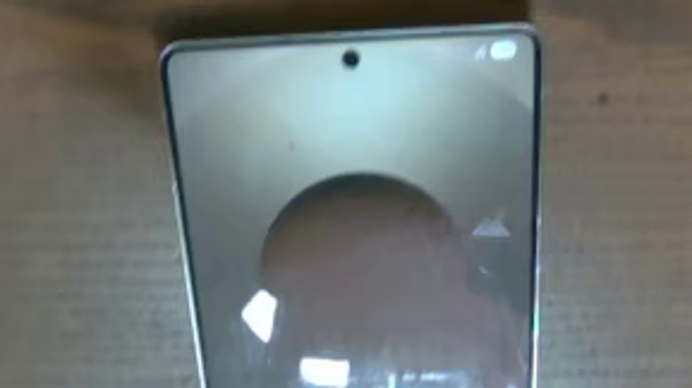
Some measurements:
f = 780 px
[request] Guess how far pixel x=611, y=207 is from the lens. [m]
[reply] 0.179
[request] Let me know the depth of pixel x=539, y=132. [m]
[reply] 0.166
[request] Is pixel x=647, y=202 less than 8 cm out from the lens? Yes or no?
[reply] No.
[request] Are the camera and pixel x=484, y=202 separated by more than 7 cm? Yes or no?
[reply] Yes.
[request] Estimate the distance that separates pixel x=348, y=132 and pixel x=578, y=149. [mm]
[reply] 53
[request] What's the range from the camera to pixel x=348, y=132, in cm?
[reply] 16.5
